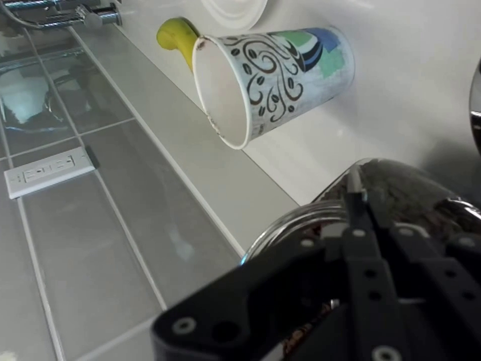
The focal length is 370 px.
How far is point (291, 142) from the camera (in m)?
0.45
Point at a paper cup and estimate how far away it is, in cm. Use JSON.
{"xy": [271, 74], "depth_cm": 26.1}
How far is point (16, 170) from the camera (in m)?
0.56
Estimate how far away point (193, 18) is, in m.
0.55
